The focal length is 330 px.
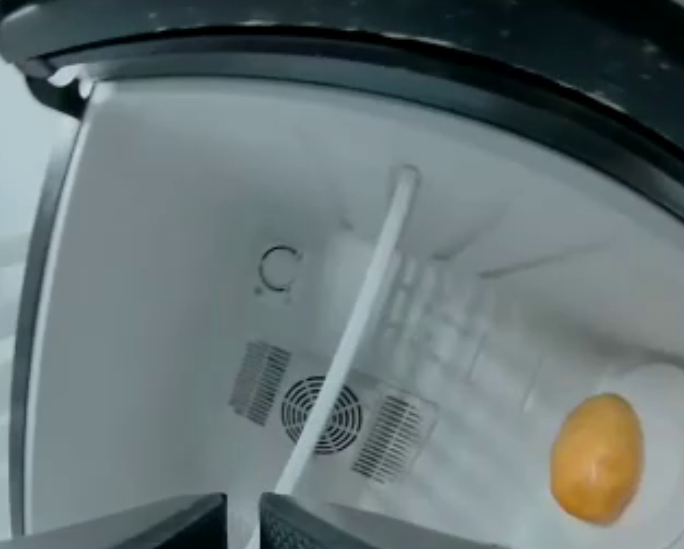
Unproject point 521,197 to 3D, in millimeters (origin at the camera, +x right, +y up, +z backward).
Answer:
(70, 30, -129)

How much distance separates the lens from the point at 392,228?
0.457ft

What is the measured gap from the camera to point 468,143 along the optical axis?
0.368ft

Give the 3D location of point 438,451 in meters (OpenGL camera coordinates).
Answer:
(0.099, -0.163, -0.293)

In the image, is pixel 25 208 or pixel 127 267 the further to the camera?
pixel 25 208

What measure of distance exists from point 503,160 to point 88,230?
0.629ft

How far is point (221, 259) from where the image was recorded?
29.5cm

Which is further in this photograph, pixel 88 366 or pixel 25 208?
pixel 25 208

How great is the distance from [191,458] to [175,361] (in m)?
0.148

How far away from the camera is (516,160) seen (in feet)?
0.360

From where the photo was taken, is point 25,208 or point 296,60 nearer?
point 296,60

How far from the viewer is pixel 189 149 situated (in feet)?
0.583

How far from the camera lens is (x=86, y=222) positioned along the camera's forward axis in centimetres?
14.2

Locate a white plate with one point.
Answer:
[674, 460]

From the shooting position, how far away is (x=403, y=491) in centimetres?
29.2

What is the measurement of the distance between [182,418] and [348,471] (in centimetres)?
19.0

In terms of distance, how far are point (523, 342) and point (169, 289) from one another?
1.012ft

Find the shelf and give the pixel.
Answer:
(350,333)

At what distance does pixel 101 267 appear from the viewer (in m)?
0.160
